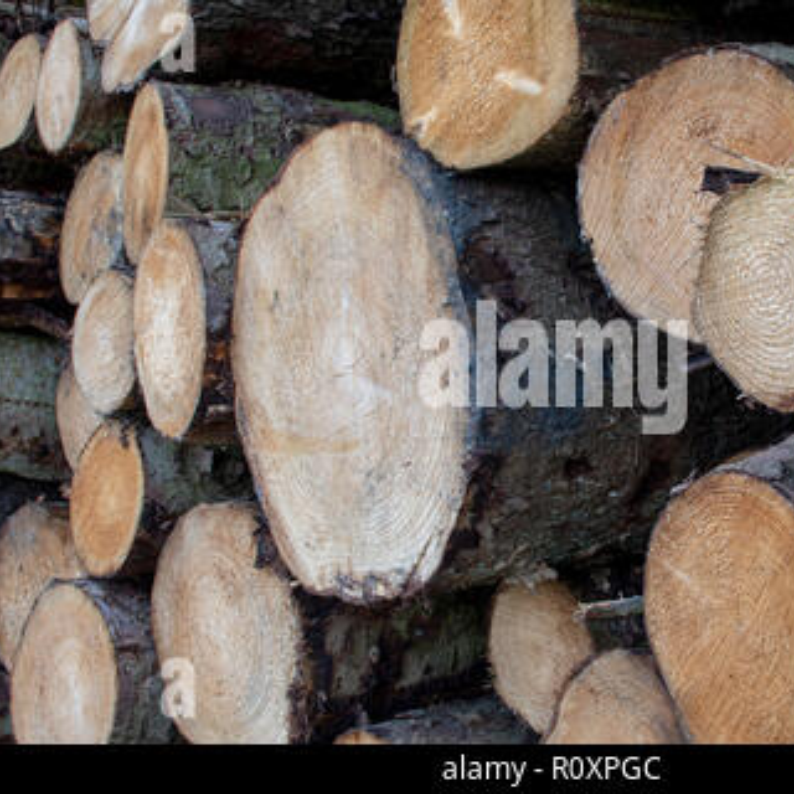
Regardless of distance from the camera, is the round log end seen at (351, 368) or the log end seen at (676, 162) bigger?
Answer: round log end
